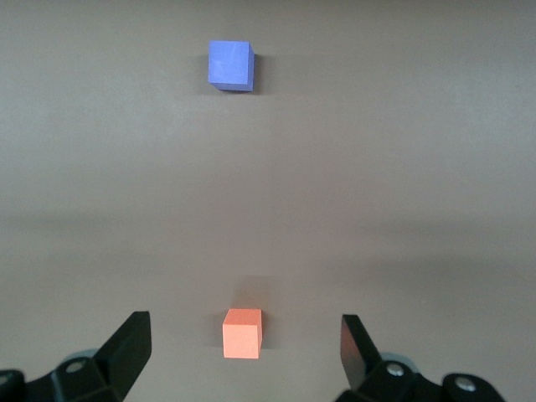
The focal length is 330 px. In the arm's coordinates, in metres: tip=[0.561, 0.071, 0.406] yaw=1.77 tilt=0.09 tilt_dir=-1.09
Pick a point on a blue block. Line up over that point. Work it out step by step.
Blue block: pixel (231, 59)
Going straight down, the gripper lands at: (281, 203)
Gap right in the image ≈ -0.070 m
Gap up in the image ≈ 0.224 m
Image right, in the arm's axes = (cos(yaw), sin(yaw)) = (cos(1.77), sin(1.77)) = (-0.198, 0.980)
Image up, in the arm's axes = (-sin(yaw), cos(yaw)) = (-0.980, -0.198)
Move = gap right × image right + gap up × image up = -0.070 × (-0.198, 0.980) + 0.224 × (-0.980, -0.198) = (-0.206, -0.113) m
Target = tip + move = (0.561, 0.071) + (-0.206, -0.113) = (0.355, -0.042) m
Distance to move = √((-0.206)² + (-0.113)²) = 0.235 m
Lined up before the move (within 0.02 m)? 0.235 ≥ 0.02, so no
